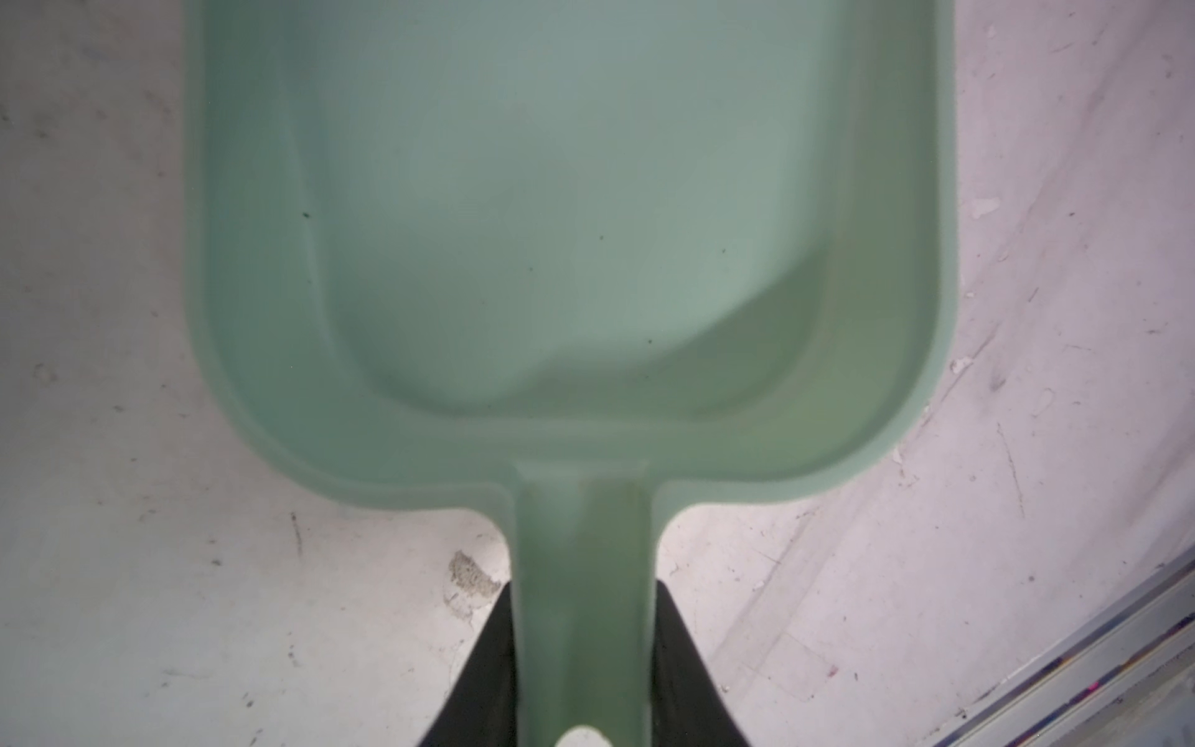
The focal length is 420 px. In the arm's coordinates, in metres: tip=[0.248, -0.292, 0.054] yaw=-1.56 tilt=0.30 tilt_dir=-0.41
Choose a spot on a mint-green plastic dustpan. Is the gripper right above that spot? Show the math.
Mint-green plastic dustpan: at (570, 260)
Where the gripper would land: (583, 611)
Error right in the picture: about 0.000 m
Error up in the picture: about 0.073 m
Picture right, in the arm's axes = (cos(yaw), sin(yaw)) = (cos(-1.56), sin(-1.56)) = (0.011, -1.000)
Picture up, in the arm's axes = (-sin(yaw), cos(yaw)) = (1.000, 0.011)
Move = error right * picture right + error up * picture up = 0.000 * (0.011, -1.000) + 0.073 * (1.000, 0.011) = (0.073, 0.001) m
New position = tip + move = (0.248, -0.292) + (0.073, 0.001) = (0.321, -0.291) m
Length of the move = sqrt(0.073^2 + 0.001^2) = 0.073 m
Lined up (within 0.02 m)? 0.073 >= 0.02, so no
